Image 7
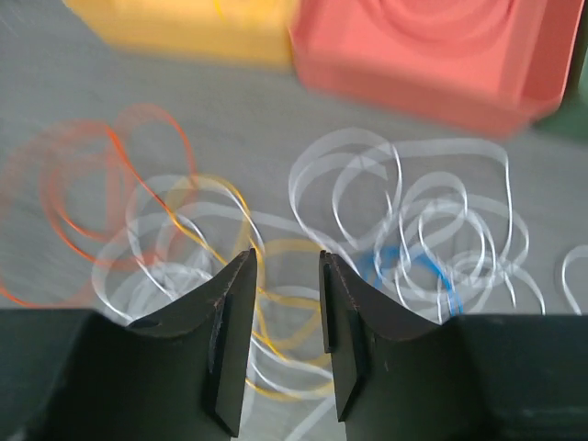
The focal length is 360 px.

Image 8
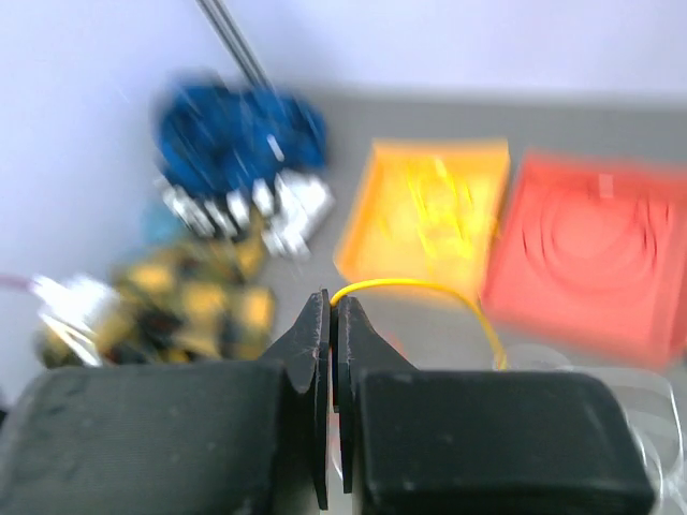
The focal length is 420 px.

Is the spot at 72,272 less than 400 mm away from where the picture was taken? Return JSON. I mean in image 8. {"value": false}
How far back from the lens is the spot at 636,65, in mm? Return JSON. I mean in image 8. {"value_mm": 528}
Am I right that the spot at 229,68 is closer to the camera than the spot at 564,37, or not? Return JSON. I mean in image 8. {"value": false}
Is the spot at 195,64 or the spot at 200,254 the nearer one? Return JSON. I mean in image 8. {"value": "spot at 200,254"}
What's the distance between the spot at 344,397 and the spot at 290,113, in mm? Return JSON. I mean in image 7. {"value_mm": 244}
